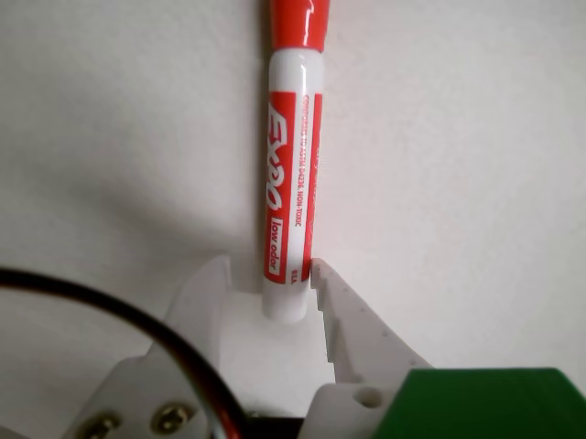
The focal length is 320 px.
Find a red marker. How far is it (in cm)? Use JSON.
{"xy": [291, 183], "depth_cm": 10.9}
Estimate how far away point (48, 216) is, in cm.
12.2
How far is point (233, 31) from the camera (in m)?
0.10
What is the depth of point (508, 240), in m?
0.13
